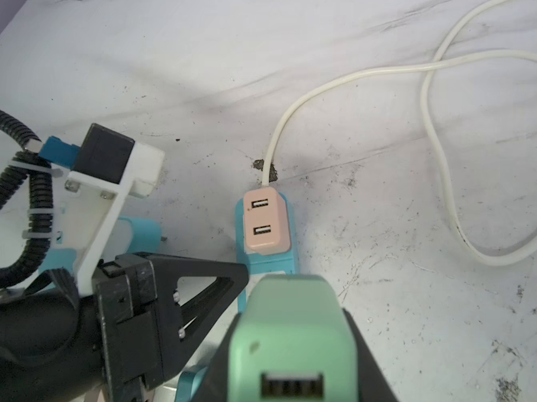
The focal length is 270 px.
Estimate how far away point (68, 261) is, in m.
0.16
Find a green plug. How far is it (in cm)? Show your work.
Pixel: (279, 373)
Edge pixels: (229, 347), (356, 347)
Size in the image = 356 - 229 = 127 px
Physical size ≈ 2.5 cm
Distance from the camera = focal length × physical size / size in the image = 270 × 2.5 / 127 = 5.3 cm
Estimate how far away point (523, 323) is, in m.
0.21
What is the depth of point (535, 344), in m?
0.20
